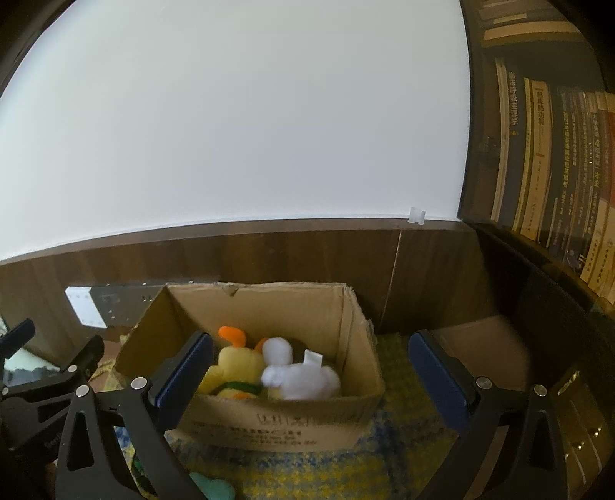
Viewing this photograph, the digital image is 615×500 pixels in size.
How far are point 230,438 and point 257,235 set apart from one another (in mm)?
231

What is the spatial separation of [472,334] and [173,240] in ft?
1.795

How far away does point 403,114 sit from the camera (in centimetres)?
26.1

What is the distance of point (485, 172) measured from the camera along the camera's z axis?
283 mm

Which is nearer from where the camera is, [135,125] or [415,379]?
[135,125]

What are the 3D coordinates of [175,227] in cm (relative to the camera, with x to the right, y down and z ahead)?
(-18.7, -5.1, 28.7)

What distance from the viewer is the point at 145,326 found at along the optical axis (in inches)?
8.08

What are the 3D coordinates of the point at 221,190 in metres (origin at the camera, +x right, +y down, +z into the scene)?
(-0.116, -0.096, 0.284)

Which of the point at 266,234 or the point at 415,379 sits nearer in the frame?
the point at 266,234

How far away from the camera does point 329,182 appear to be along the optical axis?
11.76 inches

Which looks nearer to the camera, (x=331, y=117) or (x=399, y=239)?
(x=331, y=117)

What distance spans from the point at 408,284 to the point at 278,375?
23.9 centimetres

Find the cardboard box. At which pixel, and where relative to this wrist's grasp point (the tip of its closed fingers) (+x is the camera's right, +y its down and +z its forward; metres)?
(277,419), offset (-0.027, 0.082, 0.024)

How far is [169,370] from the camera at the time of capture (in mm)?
70

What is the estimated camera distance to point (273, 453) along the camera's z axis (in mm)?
212

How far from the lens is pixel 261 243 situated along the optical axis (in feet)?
0.923

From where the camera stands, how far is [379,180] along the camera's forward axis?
1.002ft

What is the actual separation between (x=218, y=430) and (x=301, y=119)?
35.3 cm

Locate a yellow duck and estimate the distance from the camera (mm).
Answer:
(235,365), 262 mm
